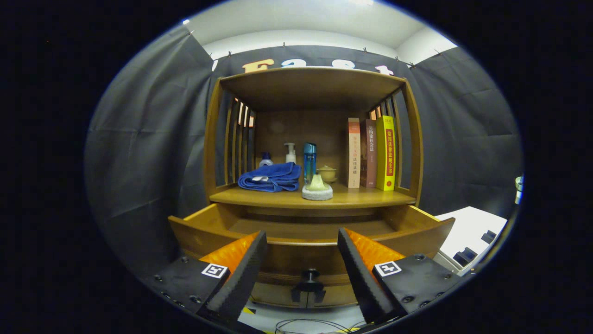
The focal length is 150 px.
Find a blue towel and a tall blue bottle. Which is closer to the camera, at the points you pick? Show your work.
Blue towel: pixel (283, 174), depth ≈ 47.5 cm
Tall blue bottle: pixel (309, 147), depth ≈ 62.3 cm
Comparison: 47.5 < 62.3
Closer: blue towel
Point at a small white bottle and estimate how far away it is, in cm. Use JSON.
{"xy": [291, 157], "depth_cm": 66.2}
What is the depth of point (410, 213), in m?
0.305
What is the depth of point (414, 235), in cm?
17.1
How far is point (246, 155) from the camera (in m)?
0.606
